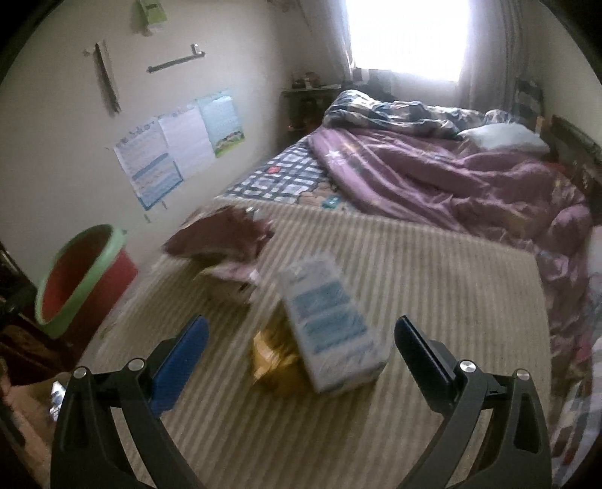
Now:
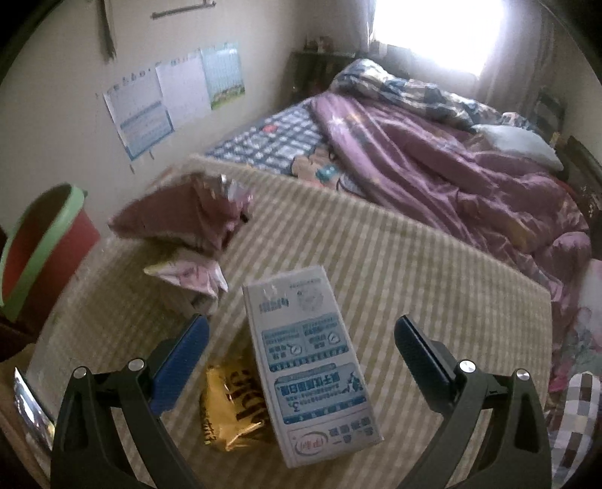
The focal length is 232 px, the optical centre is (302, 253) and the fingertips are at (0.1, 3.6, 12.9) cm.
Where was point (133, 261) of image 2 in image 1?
[180, 277]
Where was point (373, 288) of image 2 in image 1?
[373, 271]
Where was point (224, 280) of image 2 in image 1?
[260, 277]
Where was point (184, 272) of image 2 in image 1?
[231, 269]
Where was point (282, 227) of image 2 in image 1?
[297, 239]
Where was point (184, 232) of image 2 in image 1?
[224, 248]
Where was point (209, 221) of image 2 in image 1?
[244, 237]
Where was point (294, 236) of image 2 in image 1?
[307, 244]
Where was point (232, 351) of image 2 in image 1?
[271, 322]
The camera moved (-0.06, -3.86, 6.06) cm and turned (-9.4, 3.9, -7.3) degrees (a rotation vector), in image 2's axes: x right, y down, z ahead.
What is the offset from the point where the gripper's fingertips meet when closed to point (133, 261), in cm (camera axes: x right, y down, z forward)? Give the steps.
In image 1: (180, 277)
Lens distortion: large, but it has little effect on this depth
Corrected for the turn = (180, 277) rotated by (9.4, -3.9, 7.3) degrees = (159, 222)
Shift in y = 222 − 261 = -39 px
Pixels from centre = 222 − 253 = -31 px
Depth = (focal length × move down − pixels from centre × move ahead) ÷ shift = (232 × (-3.86) − (-31) × 6.06) ÷ (-39) = (-895.52 − (-187.86)) ÷ (-39) = -707.66 ÷ (-39) = 18.1 cm
Right of the camera ≈ -16.4 cm
Down from the camera ≈ 0.8 cm
Offset = (right, down, depth) − fingertips = (-16.4, 0.8, 18.1) − (0.1, 3.6, 12.9) = (-16.5, -2.8, 5.2) cm
If I closed now, would that point be between the fingertips? no
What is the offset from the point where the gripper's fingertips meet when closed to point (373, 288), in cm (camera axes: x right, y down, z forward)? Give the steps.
In image 1: (373, 271)
Lens distortion: small
Corrected for the turn = (373, 271) rotated by (9.4, -3.9, 7.3) degrees = (356, 241)
Shift in y = 241 − 288 = -47 px
Pixels from centre = 241 − 253 = -12 px
Depth = (focal length × move down − pixels from centre × move ahead) ÷ shift = (232 × (-3.86) − (-12) × 6.06) ÷ (-47) = (-895.52 − (-72.72)) ÷ (-47) = -822.8 ÷ (-47) = 17.5 cm
Right of the camera ≈ 5.6 cm
Down from the camera ≈ 2.7 cm
Offset = (right, down, depth) − fingertips = (5.6, 2.7, 17.5) − (0.1, 3.6, 12.9) = (5.5, -0.9, 4.6) cm
If I closed now, would that point be between the fingertips? no
